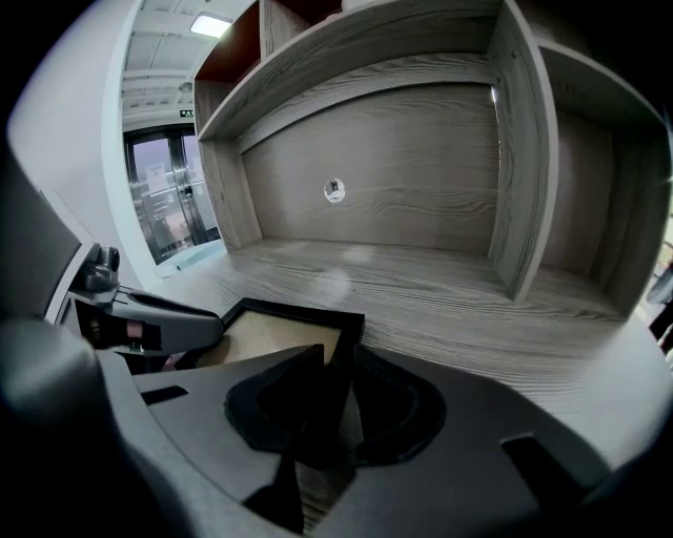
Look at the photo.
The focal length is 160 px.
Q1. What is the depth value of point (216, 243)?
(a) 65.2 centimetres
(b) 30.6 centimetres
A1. (a) 65.2 centimetres

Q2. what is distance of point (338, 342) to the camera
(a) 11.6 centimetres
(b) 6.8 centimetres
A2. (a) 11.6 centimetres

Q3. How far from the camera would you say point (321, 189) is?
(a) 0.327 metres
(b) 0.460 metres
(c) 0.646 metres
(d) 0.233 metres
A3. (a) 0.327 metres

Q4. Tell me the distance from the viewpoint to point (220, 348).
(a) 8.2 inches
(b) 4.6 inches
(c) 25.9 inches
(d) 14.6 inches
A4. (b) 4.6 inches

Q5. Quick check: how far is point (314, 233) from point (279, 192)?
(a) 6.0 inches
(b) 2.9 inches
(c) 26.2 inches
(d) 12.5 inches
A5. (a) 6.0 inches

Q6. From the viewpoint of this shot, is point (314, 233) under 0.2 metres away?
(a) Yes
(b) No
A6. (b) No

